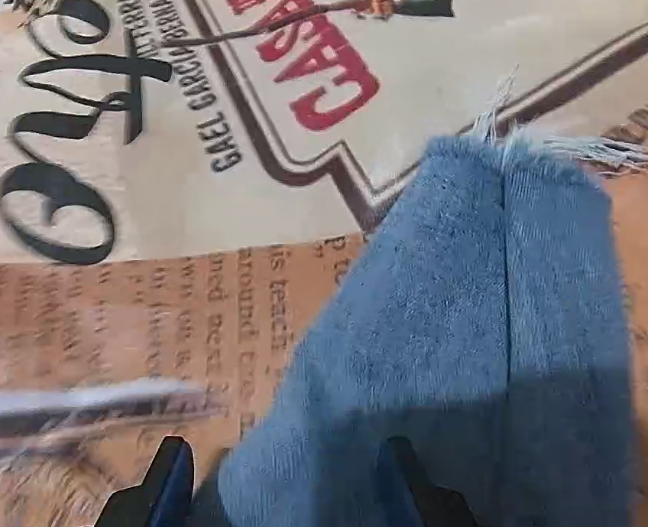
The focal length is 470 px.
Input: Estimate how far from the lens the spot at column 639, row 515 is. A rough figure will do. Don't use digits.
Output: eight centimetres
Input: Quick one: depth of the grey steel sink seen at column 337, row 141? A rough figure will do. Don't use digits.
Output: grey steel sink not found
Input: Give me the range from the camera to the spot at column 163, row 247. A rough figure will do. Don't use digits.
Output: seventeen centimetres
